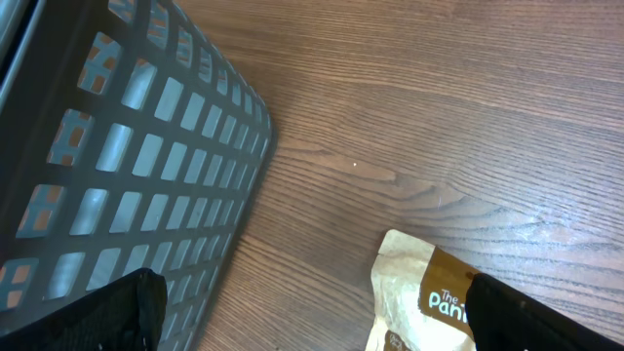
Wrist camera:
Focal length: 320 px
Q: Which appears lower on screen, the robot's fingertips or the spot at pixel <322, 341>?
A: the spot at pixel <322, 341>
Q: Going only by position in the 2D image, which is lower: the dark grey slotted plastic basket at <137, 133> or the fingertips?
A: the fingertips
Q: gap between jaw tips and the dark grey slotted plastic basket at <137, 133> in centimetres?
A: 13.7 cm
